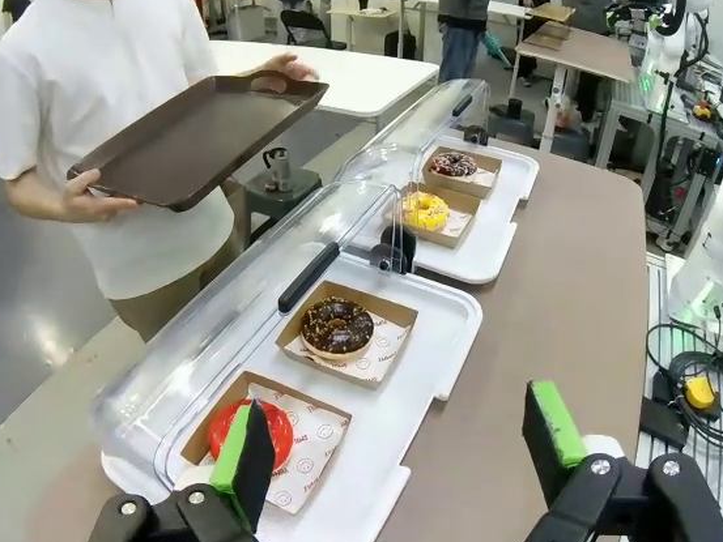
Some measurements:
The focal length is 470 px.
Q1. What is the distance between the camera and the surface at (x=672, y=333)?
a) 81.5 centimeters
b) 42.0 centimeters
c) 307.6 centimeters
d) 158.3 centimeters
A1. a

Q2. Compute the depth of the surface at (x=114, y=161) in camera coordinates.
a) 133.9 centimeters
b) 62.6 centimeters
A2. b

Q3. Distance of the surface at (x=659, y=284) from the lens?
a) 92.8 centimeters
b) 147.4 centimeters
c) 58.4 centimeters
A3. a

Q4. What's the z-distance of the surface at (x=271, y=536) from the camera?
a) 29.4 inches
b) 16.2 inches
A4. b

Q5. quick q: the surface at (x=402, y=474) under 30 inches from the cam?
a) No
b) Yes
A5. b

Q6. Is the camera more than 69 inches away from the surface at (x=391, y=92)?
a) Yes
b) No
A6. b

